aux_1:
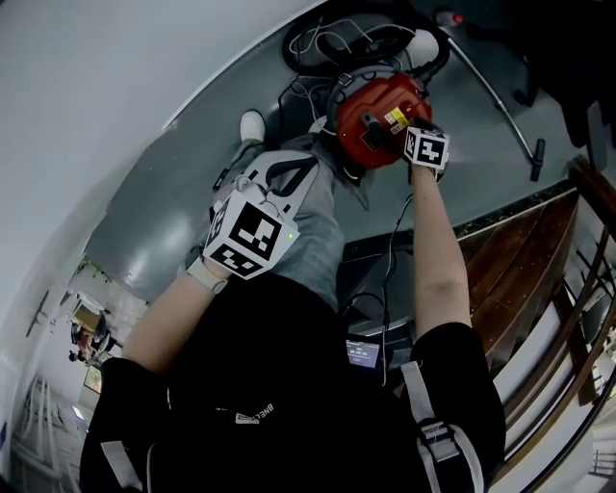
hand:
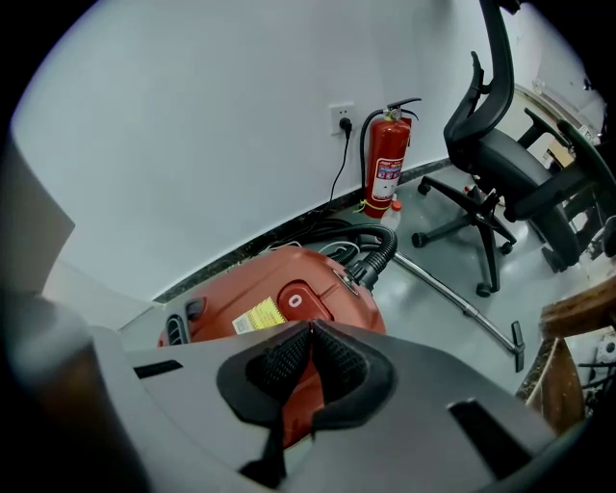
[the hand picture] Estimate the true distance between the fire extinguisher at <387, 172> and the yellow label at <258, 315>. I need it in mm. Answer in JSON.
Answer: {"result_mm": 581}
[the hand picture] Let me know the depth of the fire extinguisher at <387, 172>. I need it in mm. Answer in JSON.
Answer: {"result_mm": 463}
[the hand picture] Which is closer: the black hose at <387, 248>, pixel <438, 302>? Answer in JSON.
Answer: {"result": "black hose at <387, 248>"}
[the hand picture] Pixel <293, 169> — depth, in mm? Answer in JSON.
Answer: {"result_mm": 469}
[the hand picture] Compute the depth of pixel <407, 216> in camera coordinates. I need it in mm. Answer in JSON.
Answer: {"result_mm": 663}
